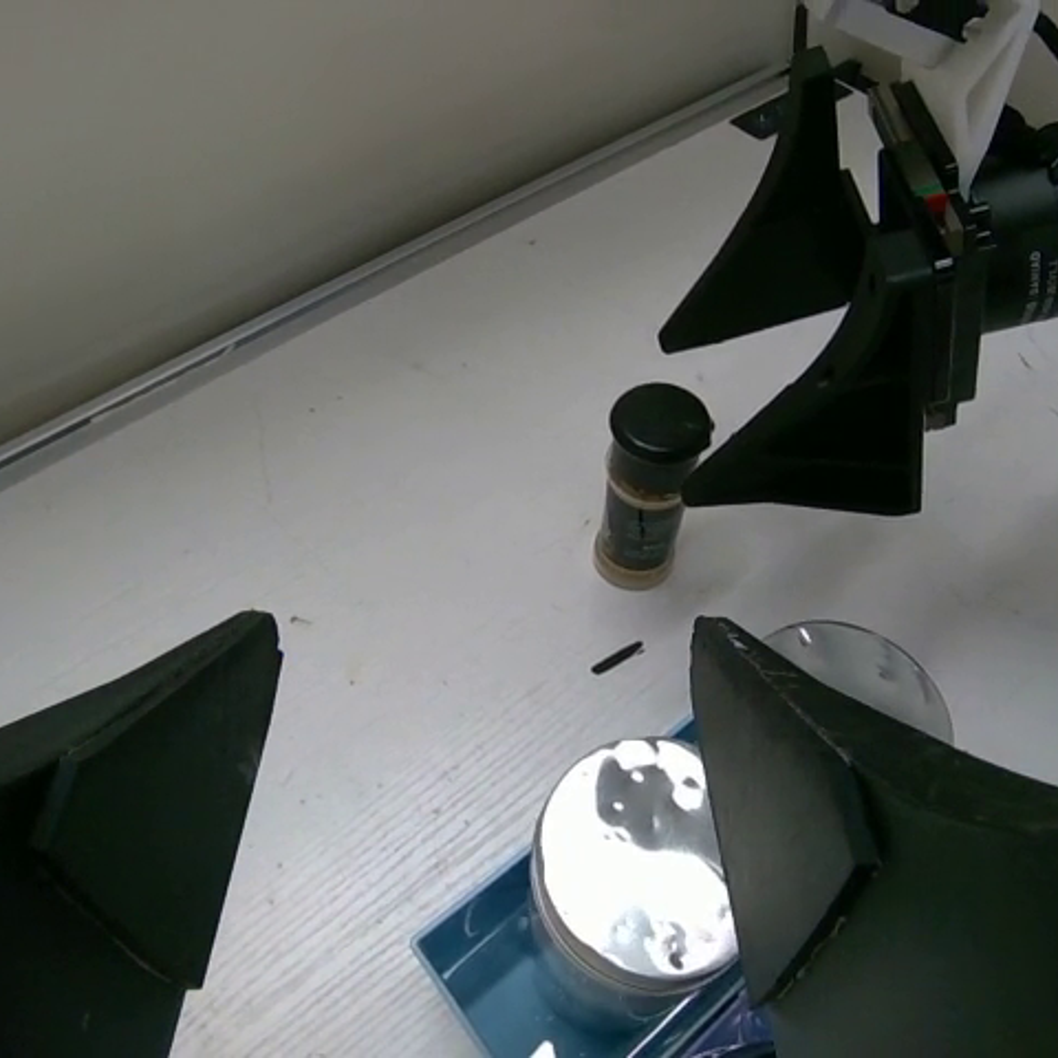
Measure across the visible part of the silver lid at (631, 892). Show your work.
True size: about 5.6 cm
Opposite edges: (602, 747), (651, 991)
Apparent size = sqrt((651 - 602)^2 + (991 - 747)^2) = 249 px
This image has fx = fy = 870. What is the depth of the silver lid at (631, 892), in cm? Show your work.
Distance = focal length * true size / apparent size = 870 * 5.6 / 249 = 19.6 cm
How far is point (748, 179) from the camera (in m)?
0.609
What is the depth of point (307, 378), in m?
0.504
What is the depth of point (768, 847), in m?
0.103
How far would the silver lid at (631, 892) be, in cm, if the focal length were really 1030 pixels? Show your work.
Distance = focal length * true size / apparent size = 1030 * 5.6 / 249 = 23.2 cm
